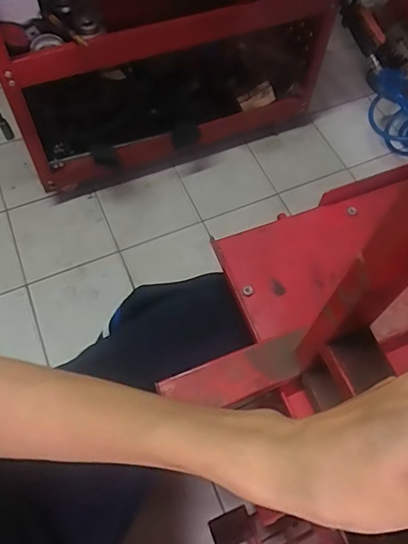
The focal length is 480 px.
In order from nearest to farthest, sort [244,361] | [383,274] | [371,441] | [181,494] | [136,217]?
[371,441], [383,274], [244,361], [181,494], [136,217]

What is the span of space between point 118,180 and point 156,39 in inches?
15.56

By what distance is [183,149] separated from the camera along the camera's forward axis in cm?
113.0

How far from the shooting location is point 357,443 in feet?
0.76

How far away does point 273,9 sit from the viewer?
34.92 inches

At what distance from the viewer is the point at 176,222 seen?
110.9 centimetres

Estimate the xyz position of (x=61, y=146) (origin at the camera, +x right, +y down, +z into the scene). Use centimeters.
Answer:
(-30.5, -27.3, 101.6)

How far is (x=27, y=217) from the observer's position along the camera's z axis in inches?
44.13

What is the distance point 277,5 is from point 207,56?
32.2 centimetres

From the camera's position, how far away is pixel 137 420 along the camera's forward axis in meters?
0.29

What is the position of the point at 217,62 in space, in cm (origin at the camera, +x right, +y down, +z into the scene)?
(3.4, -53.9, 117.2)

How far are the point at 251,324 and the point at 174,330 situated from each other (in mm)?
105

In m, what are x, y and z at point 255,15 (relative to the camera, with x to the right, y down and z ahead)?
(0.100, -0.504, 0.886)

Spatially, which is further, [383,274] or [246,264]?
[246,264]

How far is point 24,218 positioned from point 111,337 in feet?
2.14

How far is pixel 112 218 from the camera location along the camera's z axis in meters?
1.11

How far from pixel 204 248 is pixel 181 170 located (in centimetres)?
22.9

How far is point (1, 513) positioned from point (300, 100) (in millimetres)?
1052

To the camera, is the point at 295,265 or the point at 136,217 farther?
the point at 136,217

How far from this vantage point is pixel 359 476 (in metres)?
0.23

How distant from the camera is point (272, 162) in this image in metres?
1.22

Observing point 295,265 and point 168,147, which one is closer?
point 295,265

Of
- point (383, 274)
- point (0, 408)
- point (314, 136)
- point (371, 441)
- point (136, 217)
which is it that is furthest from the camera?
point (314, 136)
